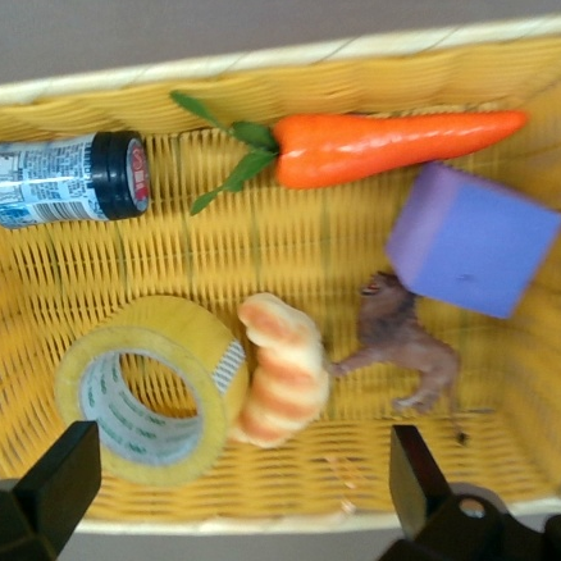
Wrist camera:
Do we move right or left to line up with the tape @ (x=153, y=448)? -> Left
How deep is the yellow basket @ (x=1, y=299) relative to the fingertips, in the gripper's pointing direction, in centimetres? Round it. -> About 16 cm
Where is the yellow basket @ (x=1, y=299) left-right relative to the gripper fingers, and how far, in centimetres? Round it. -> 17 cm to the left
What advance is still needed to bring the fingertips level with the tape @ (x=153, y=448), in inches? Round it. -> About 6 in
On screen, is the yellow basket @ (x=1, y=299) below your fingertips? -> No
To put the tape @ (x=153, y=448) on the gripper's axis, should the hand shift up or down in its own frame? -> Down
